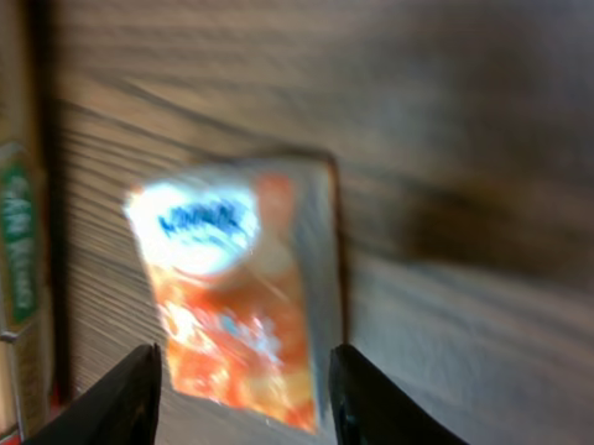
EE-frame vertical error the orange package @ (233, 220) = Up 3 centimetres.
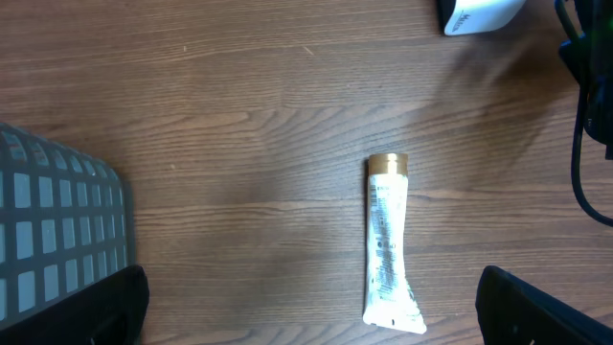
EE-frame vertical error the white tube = Down 23 centimetres.
